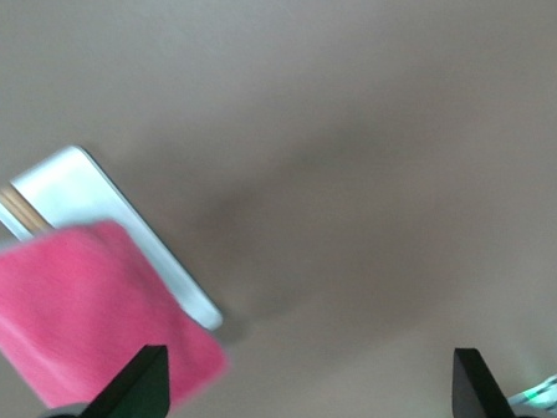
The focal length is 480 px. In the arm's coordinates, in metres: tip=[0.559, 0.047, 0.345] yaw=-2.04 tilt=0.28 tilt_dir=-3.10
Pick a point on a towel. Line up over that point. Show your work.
Towel: pixel (71, 300)
Going straight down, the gripper lands at: (285, 125)
Offset right in the picture ≈ -0.182 m
Offset up in the picture ≈ -0.106 m
Picture right, in the arm's axes = (cos(yaw), sin(yaw)) = (cos(-2.04), sin(-2.04)) = (-0.452, -0.892)
Picture up, in the arm's axes = (-sin(yaw), cos(yaw)) = (0.892, -0.452)
Move = offset right × picture right + offset up × picture up = -0.182 × (-0.452, -0.892) + (-0.106) × (0.892, -0.452) = (-0.012, 0.210) m
Goal = tip + move = (0.559, 0.047) + (-0.012, 0.210) = (0.547, 0.257) m
Length of the move = √((-0.012)² + 0.210²) = 0.210 m
Lined up before the move (within 0.02 m)? 0.210 ≥ 0.02, so no
